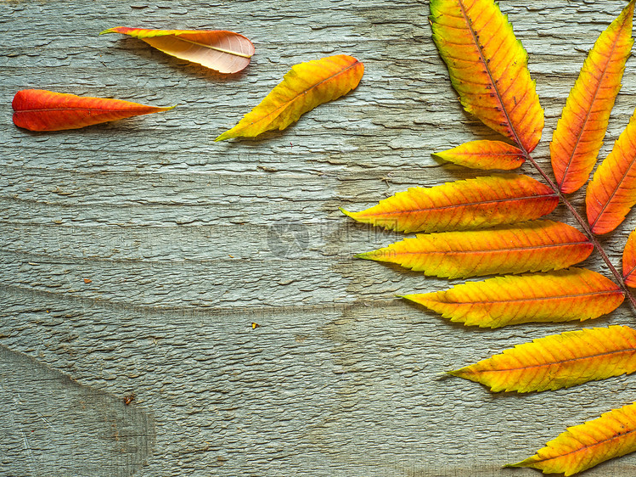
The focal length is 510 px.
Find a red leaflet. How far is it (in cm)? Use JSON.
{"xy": [70, 109], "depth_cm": 18.5}
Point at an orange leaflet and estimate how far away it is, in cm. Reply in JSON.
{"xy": [490, 249], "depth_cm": 17.9}
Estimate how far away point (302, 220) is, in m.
0.191
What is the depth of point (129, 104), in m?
0.187
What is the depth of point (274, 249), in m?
0.191
